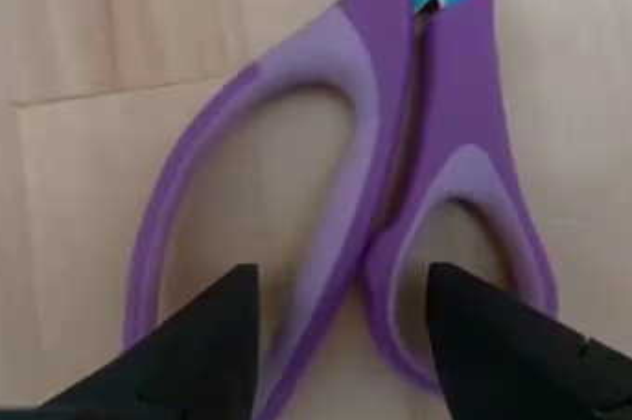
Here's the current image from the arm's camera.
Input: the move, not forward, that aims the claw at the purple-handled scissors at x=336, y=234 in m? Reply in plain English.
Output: The offset is 0.001 metres to the left and 0.009 metres up.
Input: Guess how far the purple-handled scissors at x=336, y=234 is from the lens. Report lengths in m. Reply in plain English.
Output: Around 0.110 metres.
